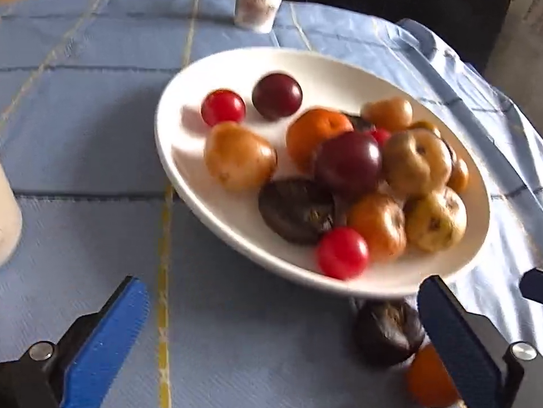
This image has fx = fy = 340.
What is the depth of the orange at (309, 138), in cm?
22.8
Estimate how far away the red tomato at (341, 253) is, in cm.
17.7
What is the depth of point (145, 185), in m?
0.21
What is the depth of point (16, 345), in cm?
11.7
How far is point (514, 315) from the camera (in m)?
0.20
